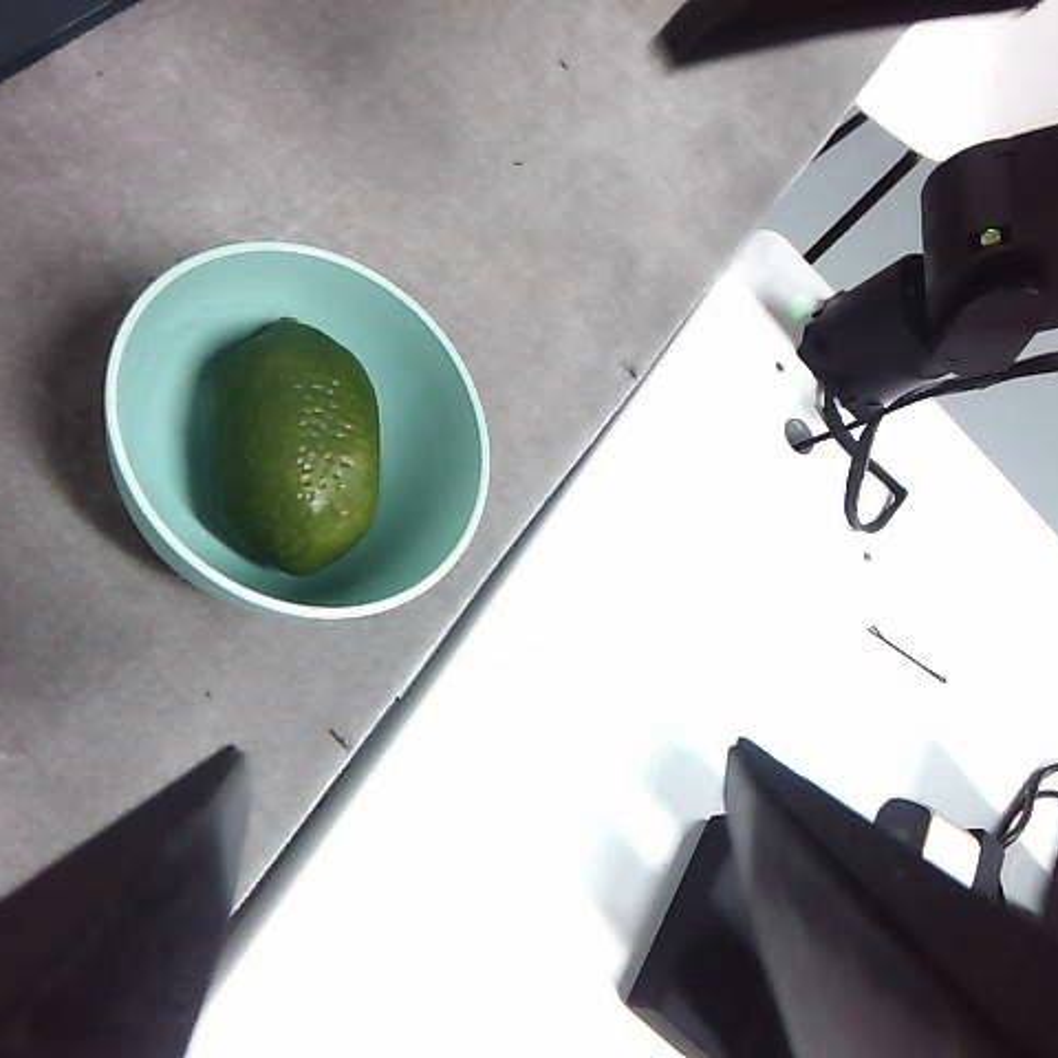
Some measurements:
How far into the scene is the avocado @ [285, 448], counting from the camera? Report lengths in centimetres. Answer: Its depth is about 29.7 cm.
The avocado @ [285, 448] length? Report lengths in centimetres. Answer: Somewhere around 8.4 cm.
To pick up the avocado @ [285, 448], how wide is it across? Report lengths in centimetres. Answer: Something like 4.8 cm.
